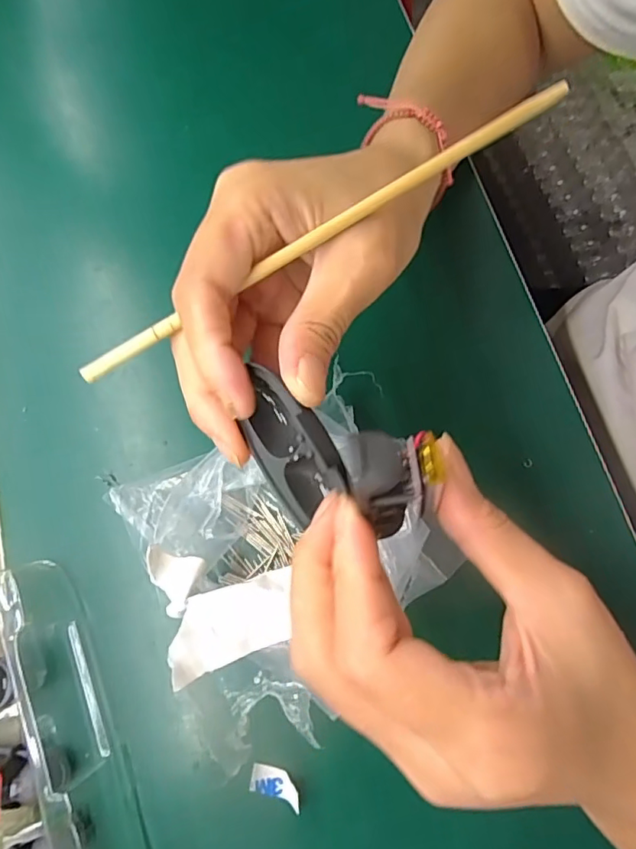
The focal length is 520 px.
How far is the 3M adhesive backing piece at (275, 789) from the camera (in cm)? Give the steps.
Opposite edges: (254, 763), (299, 814)
True span ≈ 2.9 cm
Span in pixels = √((299 − 254)² + (814 − 763)²) = 68 px
Distance from the camera = focal length × true span / span in pixels = 520 × 2.9 / 68 = 22.2 cm
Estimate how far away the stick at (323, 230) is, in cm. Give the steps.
Opposite edges: (82, 380), (568, 86)
True span ≈ 19.5 cm
Span in pixels = √((568 − 82)² + (380 − 86)²) = 568 px
Distance from the camera = focal length × true span / span in pixels = 520 × 19.5 / 568 = 17.9 cm
